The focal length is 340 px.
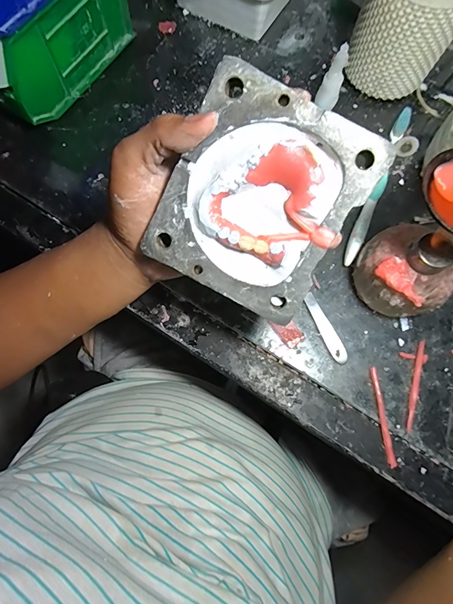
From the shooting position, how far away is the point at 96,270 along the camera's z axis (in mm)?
258

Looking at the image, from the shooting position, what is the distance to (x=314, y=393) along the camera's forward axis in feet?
0.976

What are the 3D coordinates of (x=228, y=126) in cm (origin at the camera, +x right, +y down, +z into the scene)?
(0.1, -10.6, 20.6)

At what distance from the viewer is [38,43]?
0.297 meters

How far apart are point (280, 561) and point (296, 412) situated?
12.4 centimetres

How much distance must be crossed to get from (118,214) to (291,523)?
301mm

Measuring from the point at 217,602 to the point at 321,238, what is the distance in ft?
0.850

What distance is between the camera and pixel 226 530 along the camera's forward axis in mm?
267

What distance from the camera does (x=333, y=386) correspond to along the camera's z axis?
299 millimetres

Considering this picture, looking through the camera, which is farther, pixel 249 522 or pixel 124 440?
pixel 124 440

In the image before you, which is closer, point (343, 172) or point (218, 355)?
point (343, 172)

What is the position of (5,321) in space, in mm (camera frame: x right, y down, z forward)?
(-179, 16, 268)

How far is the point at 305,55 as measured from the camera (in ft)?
1.297

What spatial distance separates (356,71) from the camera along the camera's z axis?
1.197ft

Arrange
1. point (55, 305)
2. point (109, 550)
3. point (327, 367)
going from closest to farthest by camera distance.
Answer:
point (109, 550) < point (55, 305) < point (327, 367)

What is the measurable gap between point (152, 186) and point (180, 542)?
0.834 feet

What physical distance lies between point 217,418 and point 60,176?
294mm

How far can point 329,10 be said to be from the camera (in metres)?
0.413

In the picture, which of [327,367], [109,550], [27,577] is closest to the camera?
[27,577]

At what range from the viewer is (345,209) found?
0.213 metres

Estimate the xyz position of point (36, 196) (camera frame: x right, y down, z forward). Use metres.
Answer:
(-0.189, -0.105, 0.331)

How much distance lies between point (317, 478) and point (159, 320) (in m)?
0.281

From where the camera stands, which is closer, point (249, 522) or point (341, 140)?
point (341, 140)
